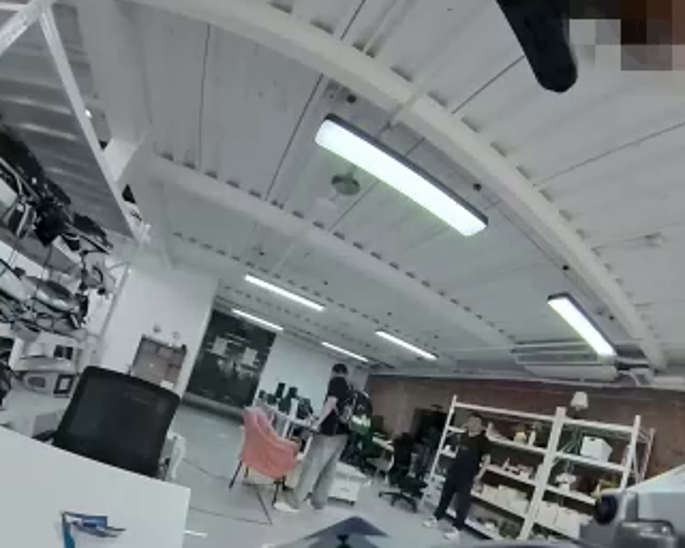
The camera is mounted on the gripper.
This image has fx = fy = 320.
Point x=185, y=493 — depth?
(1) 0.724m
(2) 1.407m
(1) 0.724m
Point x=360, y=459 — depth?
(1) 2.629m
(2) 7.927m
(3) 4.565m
(3) 4.565m
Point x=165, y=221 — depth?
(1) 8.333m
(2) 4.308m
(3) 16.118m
(2) 4.308m
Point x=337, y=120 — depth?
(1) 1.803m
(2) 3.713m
(1) 1.803m
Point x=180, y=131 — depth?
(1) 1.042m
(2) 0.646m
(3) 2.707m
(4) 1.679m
(3) 2.707m
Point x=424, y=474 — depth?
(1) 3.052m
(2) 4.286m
(2) 4.286m
